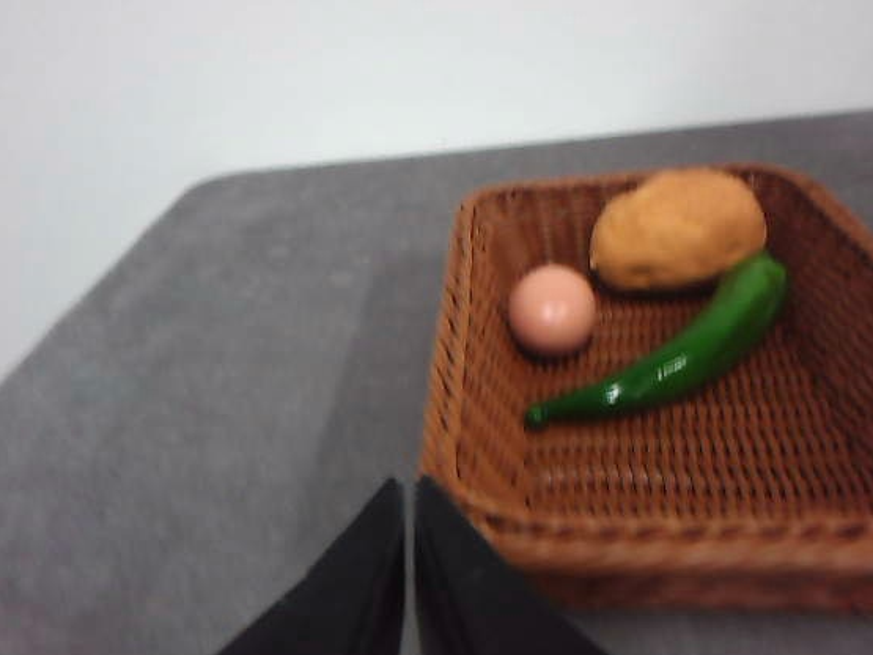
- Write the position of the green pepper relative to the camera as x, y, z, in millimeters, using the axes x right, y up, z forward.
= (118, -12, 310)
